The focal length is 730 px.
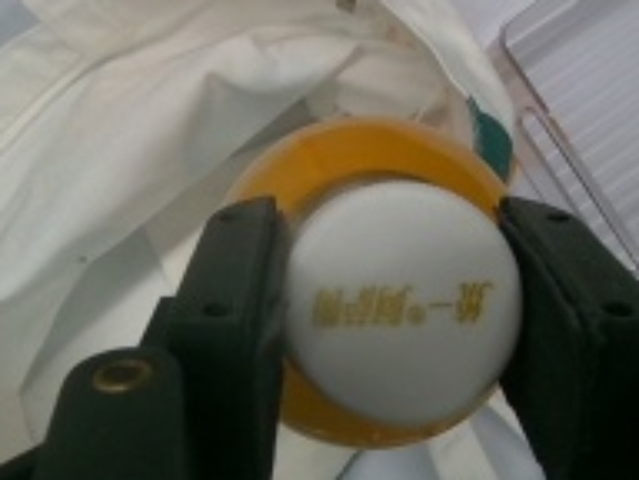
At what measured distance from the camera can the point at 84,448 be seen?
6.1 centimetres

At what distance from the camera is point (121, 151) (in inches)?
10.79

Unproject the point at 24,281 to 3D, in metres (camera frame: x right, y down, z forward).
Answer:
(-0.110, 0.015, 0.271)

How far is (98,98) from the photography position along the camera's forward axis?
0.302m

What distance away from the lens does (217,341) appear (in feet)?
0.244

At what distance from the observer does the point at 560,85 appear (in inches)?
14.42

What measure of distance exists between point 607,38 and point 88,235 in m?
0.273

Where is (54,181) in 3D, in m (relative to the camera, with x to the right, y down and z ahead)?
(-0.103, -0.023, 0.279)

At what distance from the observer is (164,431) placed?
0.063m

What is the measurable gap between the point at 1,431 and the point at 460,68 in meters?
0.243

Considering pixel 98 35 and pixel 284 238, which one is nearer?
pixel 284 238

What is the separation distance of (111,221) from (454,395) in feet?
0.708

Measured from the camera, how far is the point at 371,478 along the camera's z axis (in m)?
0.361

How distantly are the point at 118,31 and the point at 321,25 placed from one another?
0.089 meters

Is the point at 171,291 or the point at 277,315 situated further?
the point at 171,291

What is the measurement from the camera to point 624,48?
0.367 metres

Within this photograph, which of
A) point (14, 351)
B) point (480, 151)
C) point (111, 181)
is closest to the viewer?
point (480, 151)

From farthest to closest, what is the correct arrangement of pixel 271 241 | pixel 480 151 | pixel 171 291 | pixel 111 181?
pixel 171 291 → pixel 111 181 → pixel 480 151 → pixel 271 241

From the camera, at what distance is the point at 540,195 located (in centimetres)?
36.7

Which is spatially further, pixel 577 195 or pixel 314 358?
pixel 577 195

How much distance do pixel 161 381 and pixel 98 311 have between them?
0.300 meters

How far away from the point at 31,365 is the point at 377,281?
296 millimetres

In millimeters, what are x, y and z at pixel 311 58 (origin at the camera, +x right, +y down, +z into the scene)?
(-4, -73, 286)
